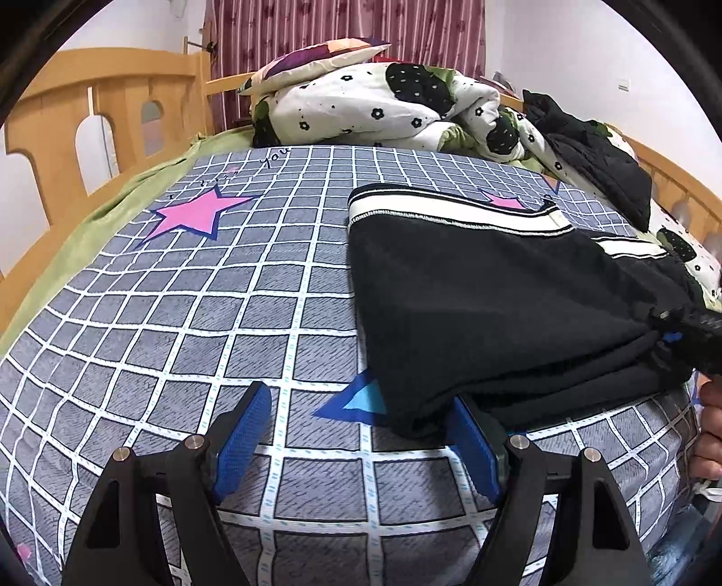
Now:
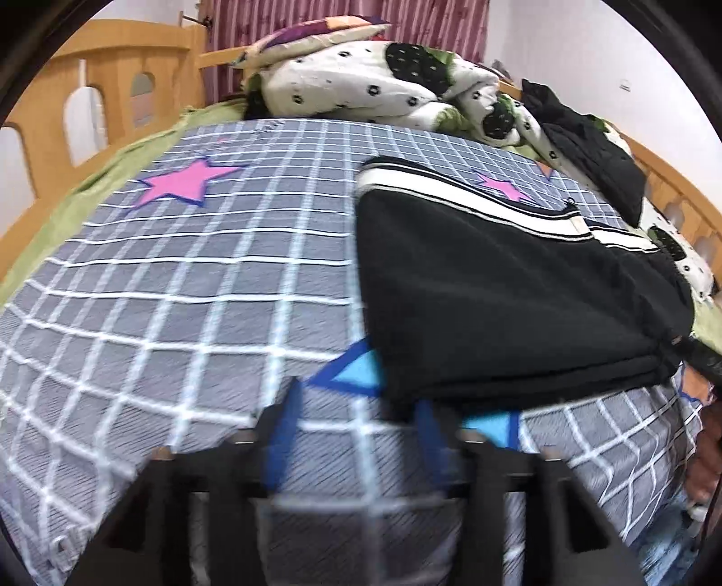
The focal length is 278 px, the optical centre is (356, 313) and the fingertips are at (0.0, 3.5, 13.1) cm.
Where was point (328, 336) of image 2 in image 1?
[336, 368]
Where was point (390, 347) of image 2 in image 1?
[387, 370]
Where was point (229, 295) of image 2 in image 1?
[239, 329]
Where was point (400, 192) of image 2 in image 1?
[403, 216]
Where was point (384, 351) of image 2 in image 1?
[382, 376]
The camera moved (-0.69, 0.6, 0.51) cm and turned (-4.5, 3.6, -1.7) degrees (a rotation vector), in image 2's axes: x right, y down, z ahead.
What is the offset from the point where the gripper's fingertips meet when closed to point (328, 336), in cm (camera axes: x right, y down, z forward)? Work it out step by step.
Match in image 1: (336, 368)
Lens distortion: small
Corrected for the turn = (336, 368) rotated by (4.5, -3.6, 1.7) degrees = (317, 345)
Shift in x = 317 - 328 = -11 px
Pixels from centre = 317 - 356 = -39 px
Depth = (focal length * move right - pixels from centre * move ahead) / shift = (278 * (-0.69) - (-39) * 0.51) / (-11) = (-191.82 - (-19.89)) / (-11) = -171.93 / (-11) = 15.6 cm
Right of the camera = (x - centre x) * depth / focal length = (328 - 356) * 15.6 / 278 = -1.6 cm
Down from the camera = (y - centre y) * depth / focal length = (336 - 313) * 15.6 / 278 = 1.3 cm
Offset = (right, down, depth) - fingertips = (-1.6, 1.3, 15.6) - (0.0, 3.5, 13.1) = (-1.6, -2.2, 2.5) cm
Between the fingers? no
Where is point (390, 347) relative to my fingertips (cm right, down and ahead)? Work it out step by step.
Match in image 1: (387, 370)
Lens distortion: too large to triangulate
Depth ≈ 13.8 cm
Right of the camera = (x - centre x) * depth / focal length = (390 - 356) * 13.8 / 278 = 1.7 cm
Down from the camera = (y - centre y) * depth / focal length = (347 - 313) * 13.8 / 278 = 1.7 cm
Offset = (right, down, depth) - fingertips = (1.7, 1.7, 13.8) - (0.0, 3.5, 13.1) = (1.7, -1.8, 0.7) cm
Between the fingers? maybe
